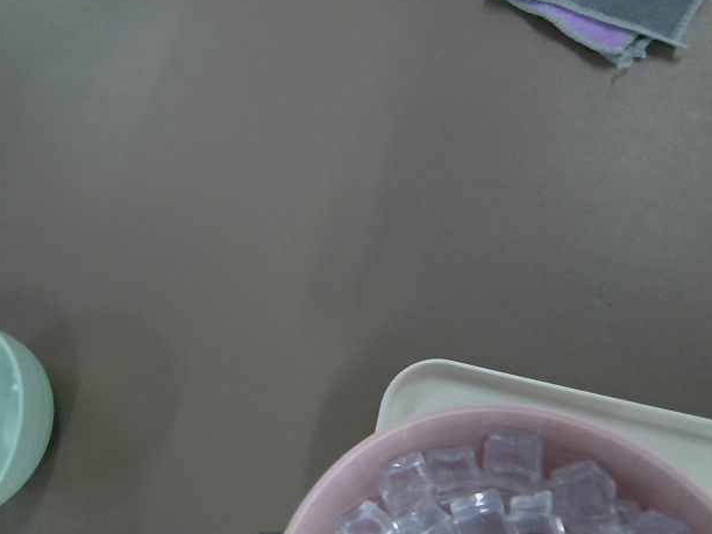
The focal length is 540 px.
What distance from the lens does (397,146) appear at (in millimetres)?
370

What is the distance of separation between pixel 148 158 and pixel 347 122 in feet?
0.53

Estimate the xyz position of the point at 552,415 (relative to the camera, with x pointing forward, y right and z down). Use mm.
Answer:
(234, 85, 64)

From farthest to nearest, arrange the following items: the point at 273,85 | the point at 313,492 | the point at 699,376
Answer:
1. the point at 273,85
2. the point at 699,376
3. the point at 313,492

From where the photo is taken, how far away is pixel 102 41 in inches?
18.40

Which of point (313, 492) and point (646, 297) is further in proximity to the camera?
point (646, 297)

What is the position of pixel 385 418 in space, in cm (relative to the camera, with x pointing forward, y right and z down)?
(31.7, 1.7, 8.9)

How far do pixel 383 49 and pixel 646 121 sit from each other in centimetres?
18.4

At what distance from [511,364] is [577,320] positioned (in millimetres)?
46

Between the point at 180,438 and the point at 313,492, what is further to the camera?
the point at 180,438

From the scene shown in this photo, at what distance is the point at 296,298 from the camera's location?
36.1cm

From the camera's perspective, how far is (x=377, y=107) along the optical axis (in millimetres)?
381

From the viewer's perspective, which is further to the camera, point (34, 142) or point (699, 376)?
point (34, 142)

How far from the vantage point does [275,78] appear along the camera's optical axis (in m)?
0.41

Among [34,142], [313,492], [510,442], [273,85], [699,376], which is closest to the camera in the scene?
[313,492]

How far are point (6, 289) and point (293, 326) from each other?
0.809ft

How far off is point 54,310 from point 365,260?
0.802 ft

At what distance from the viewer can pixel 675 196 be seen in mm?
316

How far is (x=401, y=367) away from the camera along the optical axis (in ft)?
1.09

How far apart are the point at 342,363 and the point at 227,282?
102 mm

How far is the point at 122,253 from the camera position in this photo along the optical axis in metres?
0.41

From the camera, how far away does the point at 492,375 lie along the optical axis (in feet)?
1.01

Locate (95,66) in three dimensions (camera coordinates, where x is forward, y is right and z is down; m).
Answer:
(0.461, -0.225, -0.173)
